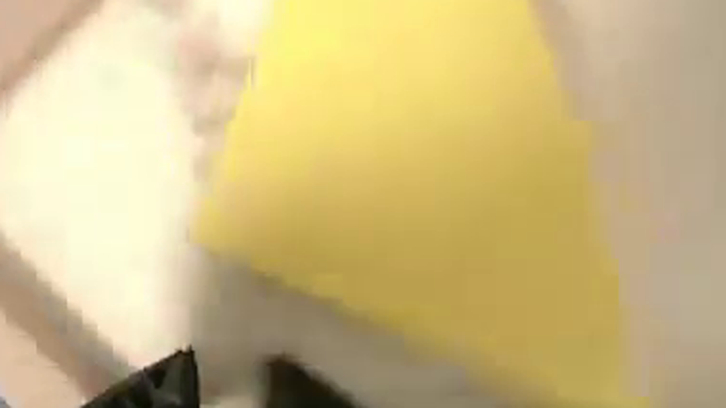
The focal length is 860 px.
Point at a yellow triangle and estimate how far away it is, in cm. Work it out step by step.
Location: (401, 175)
Opposite edges: (209, 188), (565, 106)
Span in the image = sqrt((565 - 209)^2 + (188 - 106)^2) = 365 px
Actual span ≈ 4.9 cm
Depth = focal length * actual span / span in the image = 860 * 4.9 / 365 = 11.5 cm
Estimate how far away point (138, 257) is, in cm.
12.2
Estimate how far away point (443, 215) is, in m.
0.12
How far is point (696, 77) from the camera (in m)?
0.11
